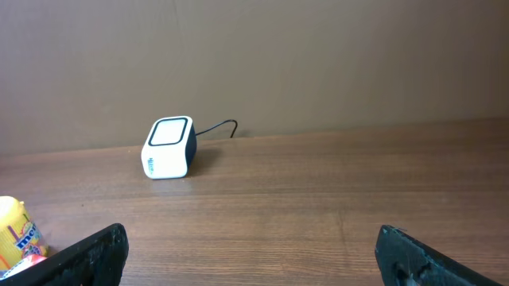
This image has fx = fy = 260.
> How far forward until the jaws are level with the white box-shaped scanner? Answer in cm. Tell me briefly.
Estimated 36.4 cm.
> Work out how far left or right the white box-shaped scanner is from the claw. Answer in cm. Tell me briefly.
Approximately 16.0 cm to the left.
